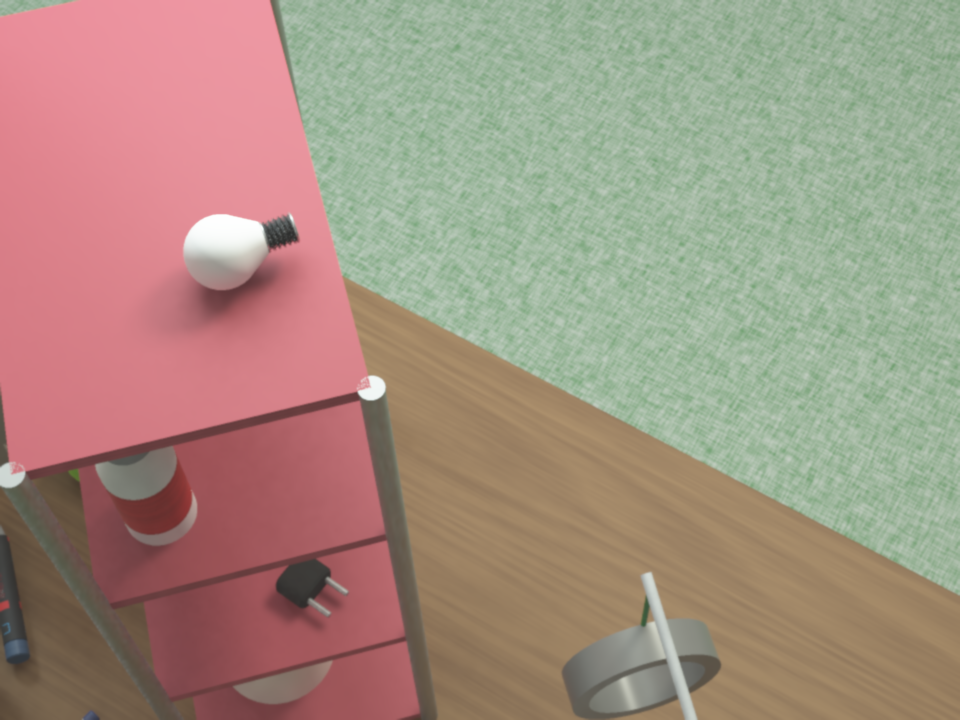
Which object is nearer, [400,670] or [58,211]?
[58,211]

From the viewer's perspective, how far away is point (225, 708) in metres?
1.17

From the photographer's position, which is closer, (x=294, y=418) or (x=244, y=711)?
(x=294, y=418)

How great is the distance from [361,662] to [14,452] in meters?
0.52

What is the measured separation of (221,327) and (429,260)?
4.877ft

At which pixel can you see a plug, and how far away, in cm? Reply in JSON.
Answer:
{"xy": [307, 584], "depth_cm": 101.7}

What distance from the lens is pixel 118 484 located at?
80.9 centimetres

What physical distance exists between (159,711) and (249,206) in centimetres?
38.9

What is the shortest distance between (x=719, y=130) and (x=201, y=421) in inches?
68.57

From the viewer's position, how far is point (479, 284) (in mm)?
2205

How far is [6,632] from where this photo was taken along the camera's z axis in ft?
3.92

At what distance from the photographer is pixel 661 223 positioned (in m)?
2.25

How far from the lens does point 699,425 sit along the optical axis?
6.806 feet

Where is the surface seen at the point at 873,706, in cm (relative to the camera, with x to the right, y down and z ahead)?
(30.6, 26.9, 116.3)

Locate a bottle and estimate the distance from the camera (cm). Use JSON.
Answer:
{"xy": [151, 495], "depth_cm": 82.0}

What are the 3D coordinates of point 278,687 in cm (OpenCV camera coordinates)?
(-15.3, 24.9, 113.6)

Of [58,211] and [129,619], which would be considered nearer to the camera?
[58,211]

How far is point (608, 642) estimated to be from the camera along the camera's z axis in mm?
908

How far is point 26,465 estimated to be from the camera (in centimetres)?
71.2
